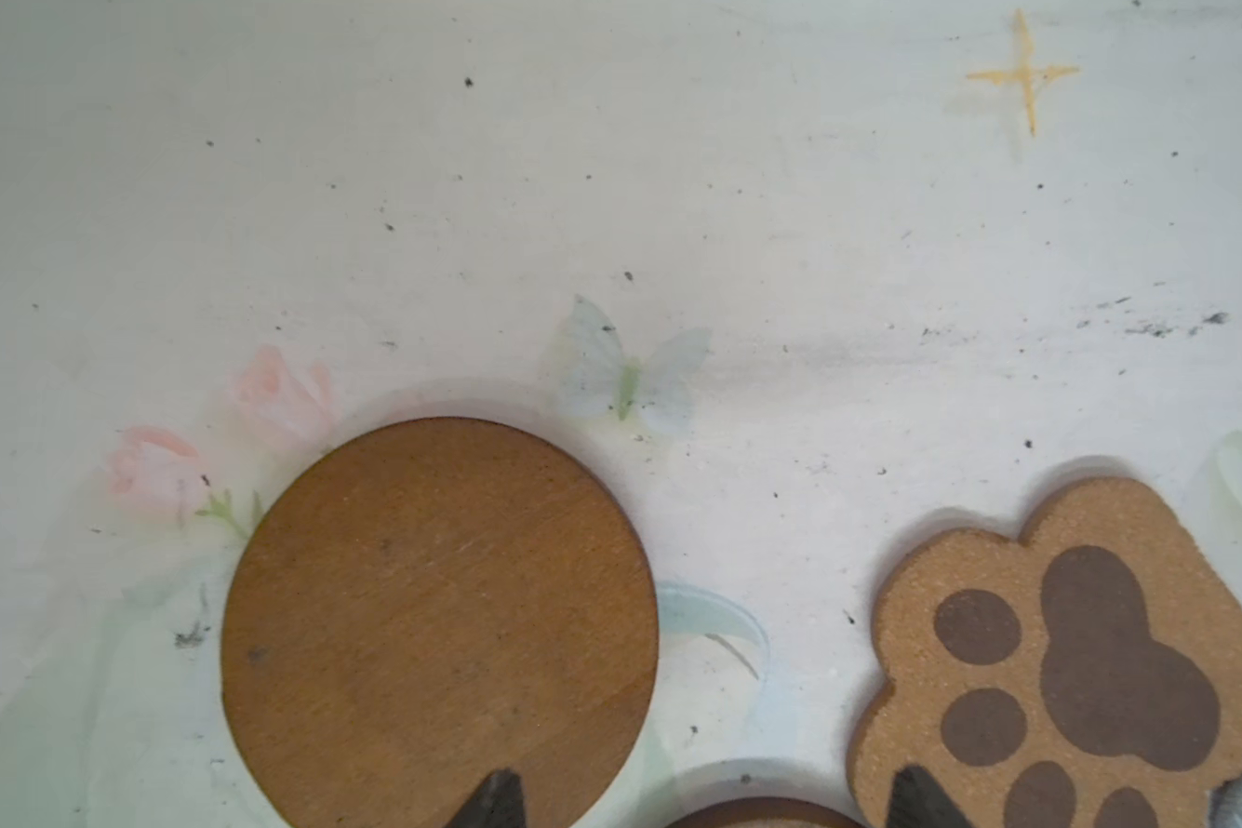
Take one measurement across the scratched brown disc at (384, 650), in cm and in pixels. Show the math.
Physical span ≈ 10.9 cm
Edge pixels: (224, 680), (654, 601)
Span in the image = √((654 - 224)² + (680 - 601)²) = 437 px
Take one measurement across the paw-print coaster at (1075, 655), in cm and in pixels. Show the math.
Physical span ≈ 11.7 cm
Edge pixels: (882, 589), (1240, 773)
Span in the image = √((1240 - 882)² + (773 - 589)²) = 403 px
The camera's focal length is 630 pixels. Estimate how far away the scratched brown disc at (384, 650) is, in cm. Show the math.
Depth = focal length · physical span / span in the image = 630 · 10.9 / 437 = 15.7 cm
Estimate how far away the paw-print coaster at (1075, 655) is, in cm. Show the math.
Depth = focal length · physical span / span in the image = 630 · 11.7 / 403 = 18.3 cm
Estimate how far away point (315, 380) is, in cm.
17.3
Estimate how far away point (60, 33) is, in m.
0.171
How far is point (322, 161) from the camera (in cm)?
17.5
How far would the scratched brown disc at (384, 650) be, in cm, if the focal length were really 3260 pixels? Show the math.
Depth = focal length · physical span / span in the image = 3260 · 10.9 / 437 = 81.3 cm
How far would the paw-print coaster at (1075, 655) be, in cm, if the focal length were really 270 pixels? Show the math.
Depth = focal length · physical span / span in the image = 270 · 11.7 / 403 = 7.8 cm
